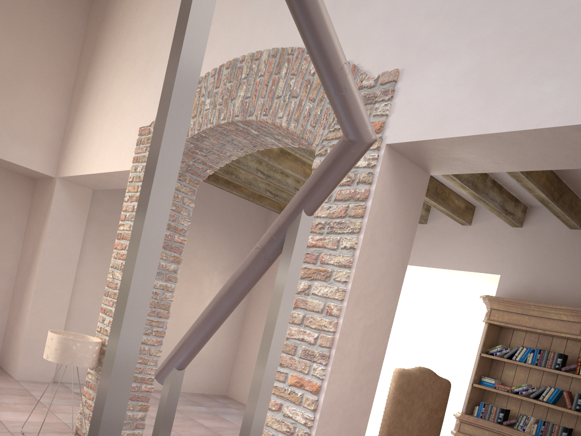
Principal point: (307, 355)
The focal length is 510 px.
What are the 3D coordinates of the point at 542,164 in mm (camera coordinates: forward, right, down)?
(2159, 985, -799)

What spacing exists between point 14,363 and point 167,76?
19.6 feet

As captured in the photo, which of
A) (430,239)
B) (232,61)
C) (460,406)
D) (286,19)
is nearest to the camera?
(286,19)

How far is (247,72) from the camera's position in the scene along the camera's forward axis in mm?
3177

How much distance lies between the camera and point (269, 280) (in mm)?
7360

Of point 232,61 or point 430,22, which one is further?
point 232,61

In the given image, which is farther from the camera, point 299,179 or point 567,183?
point 299,179

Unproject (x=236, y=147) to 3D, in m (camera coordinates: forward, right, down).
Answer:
(3.66, -0.51, -1.48)

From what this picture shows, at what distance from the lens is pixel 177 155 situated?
64cm

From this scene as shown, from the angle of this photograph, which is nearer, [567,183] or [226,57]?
[226,57]

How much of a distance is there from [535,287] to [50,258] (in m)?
4.99

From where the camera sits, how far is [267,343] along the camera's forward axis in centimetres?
95

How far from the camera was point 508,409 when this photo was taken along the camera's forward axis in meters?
4.69

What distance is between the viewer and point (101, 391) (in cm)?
66

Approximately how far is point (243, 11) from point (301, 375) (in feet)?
8.13

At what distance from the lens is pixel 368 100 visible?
2.44m

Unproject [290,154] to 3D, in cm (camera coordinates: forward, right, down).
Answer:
(483, -16, -189)

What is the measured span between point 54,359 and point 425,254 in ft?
12.4

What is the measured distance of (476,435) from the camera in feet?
15.1

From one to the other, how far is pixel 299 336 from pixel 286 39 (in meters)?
1.77

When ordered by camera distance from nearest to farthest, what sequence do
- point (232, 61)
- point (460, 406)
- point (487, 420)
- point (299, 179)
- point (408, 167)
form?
point (408, 167) < point (232, 61) < point (487, 420) < point (299, 179) < point (460, 406)

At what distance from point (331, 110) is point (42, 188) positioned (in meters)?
4.51

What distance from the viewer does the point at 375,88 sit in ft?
7.95
